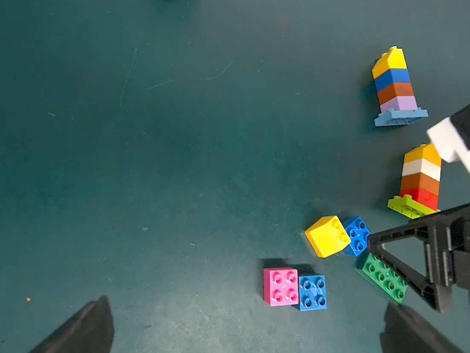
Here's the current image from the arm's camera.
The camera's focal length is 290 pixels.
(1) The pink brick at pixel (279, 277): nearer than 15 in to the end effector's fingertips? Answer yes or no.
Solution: yes
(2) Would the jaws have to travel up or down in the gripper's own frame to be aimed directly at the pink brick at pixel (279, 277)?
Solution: down
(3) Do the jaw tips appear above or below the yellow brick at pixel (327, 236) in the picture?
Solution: below
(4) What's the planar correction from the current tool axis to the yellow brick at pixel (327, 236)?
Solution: right: 3.4 in; down: 4.8 in
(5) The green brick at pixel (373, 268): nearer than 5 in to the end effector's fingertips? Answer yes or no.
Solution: no
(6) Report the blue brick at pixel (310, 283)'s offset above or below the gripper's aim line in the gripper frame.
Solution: down: 6.3 in
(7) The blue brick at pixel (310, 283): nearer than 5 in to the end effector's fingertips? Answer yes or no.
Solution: no
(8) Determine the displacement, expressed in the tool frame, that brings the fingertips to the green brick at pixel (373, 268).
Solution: right: 5.6 in; down: 6.5 in; forward: 7.0 in
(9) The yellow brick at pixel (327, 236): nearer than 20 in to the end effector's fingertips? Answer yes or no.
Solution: yes
